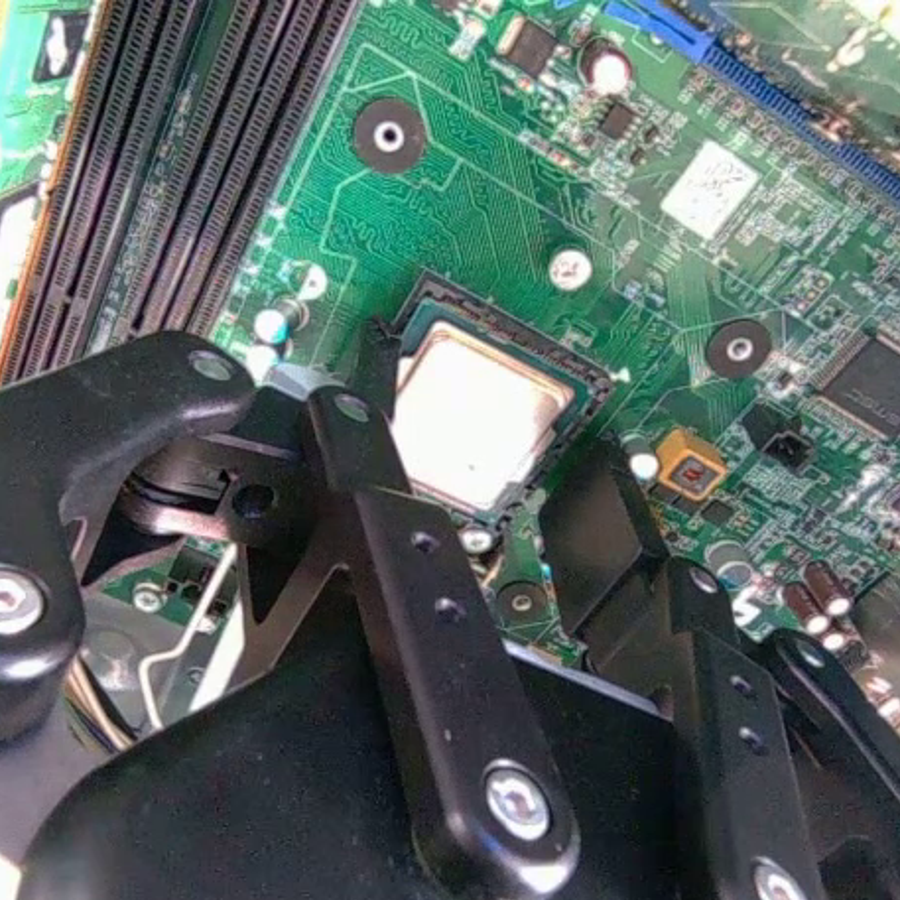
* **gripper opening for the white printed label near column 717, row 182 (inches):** 0.5
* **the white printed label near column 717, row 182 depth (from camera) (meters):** 0.130
